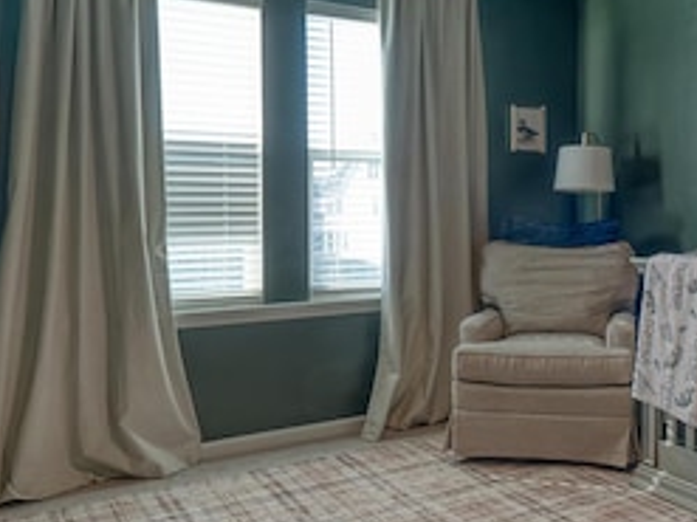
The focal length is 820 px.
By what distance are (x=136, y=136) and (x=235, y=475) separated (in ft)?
4.69

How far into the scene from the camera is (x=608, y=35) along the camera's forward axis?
4.34m

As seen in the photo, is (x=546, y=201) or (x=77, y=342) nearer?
(x=77, y=342)

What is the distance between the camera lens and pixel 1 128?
3.51 m

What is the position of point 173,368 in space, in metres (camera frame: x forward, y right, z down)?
(3.72, -0.68, 0.44)

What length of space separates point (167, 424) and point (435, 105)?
6.23 feet

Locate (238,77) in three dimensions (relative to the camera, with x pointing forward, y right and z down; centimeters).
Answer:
(388, -46, -84)

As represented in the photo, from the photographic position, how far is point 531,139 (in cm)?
443

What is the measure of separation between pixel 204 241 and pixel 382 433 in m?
1.20

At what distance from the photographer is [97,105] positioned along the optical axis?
356 centimetres

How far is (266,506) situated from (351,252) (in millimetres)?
1379

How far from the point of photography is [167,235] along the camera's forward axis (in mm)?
3797

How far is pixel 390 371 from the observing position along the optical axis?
4026 millimetres

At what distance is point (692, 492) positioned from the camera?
2.77 m

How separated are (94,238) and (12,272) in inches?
11.7

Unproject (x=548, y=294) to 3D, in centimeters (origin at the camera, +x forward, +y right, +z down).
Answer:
(377, 95, 16)

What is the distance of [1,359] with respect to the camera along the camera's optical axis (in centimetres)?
345

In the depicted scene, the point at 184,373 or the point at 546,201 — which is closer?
the point at 184,373

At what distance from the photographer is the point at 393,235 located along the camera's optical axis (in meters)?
4.05

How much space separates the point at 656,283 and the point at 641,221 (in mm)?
1435
